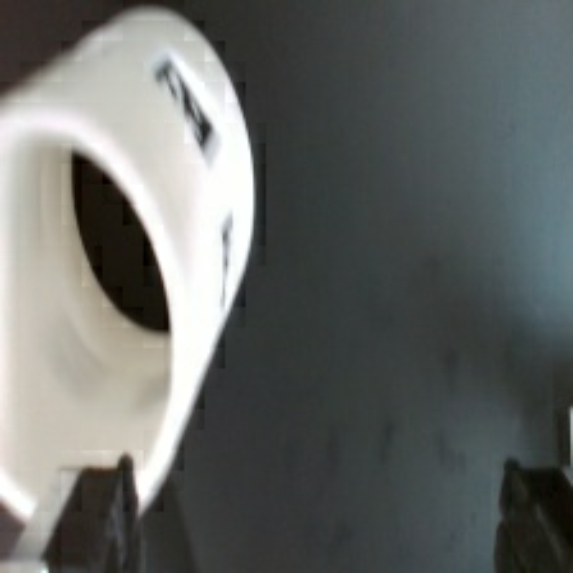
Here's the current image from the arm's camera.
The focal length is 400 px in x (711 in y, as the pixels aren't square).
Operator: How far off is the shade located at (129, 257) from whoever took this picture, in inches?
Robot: 7.6 in
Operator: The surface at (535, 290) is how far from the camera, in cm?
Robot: 21.3 cm
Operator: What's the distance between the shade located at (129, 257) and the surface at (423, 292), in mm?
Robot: 147 mm
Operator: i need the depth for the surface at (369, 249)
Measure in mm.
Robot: 204 mm
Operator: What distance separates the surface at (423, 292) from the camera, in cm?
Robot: 20.9 cm
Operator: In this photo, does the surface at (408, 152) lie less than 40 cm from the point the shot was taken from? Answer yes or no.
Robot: yes
